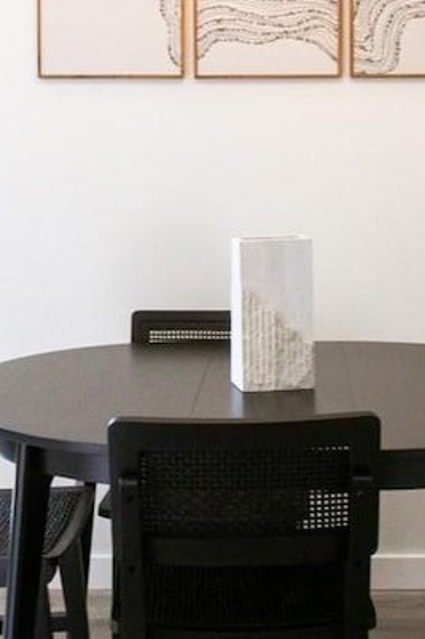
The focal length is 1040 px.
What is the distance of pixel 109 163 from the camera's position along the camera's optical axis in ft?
10.1

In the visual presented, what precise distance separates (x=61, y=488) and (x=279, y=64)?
53.8 inches

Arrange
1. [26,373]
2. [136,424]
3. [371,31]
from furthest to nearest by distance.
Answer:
1. [371,31]
2. [26,373]
3. [136,424]

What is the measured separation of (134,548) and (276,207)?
1.63m

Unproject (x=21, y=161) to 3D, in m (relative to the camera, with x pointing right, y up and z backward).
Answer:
(-0.58, 0.48, -3.09)

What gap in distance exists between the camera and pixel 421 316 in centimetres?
313

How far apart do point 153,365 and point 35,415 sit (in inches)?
19.0

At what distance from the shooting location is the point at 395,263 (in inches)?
122

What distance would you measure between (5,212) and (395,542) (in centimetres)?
154

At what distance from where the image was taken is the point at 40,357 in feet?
8.12

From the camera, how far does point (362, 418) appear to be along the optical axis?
62.7 inches

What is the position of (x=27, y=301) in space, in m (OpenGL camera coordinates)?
(-0.56, 0.06, -3.15)

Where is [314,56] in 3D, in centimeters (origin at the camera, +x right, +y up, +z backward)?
(30, 78, -302)

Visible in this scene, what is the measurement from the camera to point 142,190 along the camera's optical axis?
3092 millimetres

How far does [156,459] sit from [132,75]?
1706 mm

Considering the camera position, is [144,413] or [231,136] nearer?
[144,413]

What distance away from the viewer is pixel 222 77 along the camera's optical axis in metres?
3.03

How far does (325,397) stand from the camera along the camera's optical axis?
6.79 feet

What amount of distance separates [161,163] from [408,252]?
79cm

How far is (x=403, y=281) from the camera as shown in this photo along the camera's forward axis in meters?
3.12

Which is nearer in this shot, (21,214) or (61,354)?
(61,354)

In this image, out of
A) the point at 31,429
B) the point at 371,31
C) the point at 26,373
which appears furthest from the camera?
the point at 371,31

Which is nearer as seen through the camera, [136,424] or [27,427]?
[136,424]
